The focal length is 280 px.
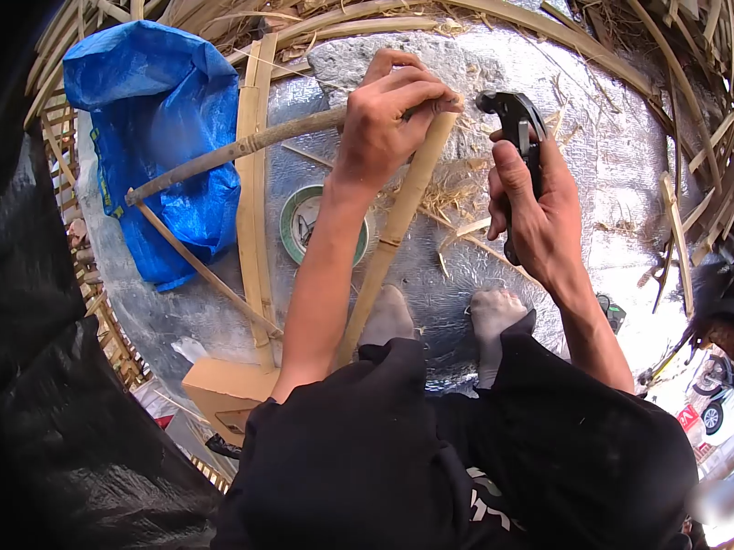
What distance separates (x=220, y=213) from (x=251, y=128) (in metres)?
0.13

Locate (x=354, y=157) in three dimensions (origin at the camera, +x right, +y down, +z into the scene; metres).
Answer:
(-0.012, -0.099, 0.224)

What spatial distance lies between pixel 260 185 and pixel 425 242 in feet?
0.85

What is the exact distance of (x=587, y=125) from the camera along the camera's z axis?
0.892 ft

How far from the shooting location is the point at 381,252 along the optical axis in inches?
13.23

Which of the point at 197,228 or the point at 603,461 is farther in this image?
the point at 197,228

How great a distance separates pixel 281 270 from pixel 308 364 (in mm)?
193

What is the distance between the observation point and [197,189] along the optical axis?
336mm

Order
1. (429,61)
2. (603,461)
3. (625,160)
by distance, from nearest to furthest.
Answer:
(603,461) < (429,61) < (625,160)

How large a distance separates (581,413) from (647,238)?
0.43m

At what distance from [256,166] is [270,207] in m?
0.07

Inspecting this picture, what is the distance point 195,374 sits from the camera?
0.54 metres

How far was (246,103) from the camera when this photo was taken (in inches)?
12.42

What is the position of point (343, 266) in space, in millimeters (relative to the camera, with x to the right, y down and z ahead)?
(-25, -9, 295)

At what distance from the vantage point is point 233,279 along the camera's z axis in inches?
18.98

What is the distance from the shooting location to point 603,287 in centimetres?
38.2

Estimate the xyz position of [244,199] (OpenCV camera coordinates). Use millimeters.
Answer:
(-186, -111, 383)

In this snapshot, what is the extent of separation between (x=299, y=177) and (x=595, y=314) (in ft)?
1.33

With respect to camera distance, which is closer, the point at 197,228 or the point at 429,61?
the point at 429,61

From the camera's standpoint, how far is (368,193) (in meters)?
0.25

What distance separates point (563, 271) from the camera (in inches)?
7.24

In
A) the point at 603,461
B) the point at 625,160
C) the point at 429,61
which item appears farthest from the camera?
the point at 625,160

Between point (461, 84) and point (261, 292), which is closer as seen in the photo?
point (461, 84)
